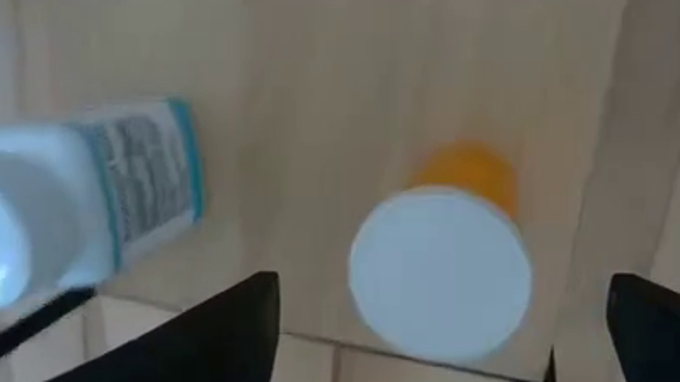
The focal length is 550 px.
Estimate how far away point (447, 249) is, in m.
0.142
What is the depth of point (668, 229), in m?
0.236
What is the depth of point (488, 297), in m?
0.144
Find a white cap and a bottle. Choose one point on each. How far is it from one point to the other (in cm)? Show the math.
White cap: pixel (440, 273), depth: about 14.4 cm
Bottle: pixel (28, 219), depth: about 14.2 cm
Gap in the image plane: about 10.8 cm
Depth gap = 14.4 - 14.2 = 0.2 cm
Total distance = sqrt(gap in the image plane^2 + depth gap^2) = sqrt(10.8^2 + 0.2^2) = 10.8 cm
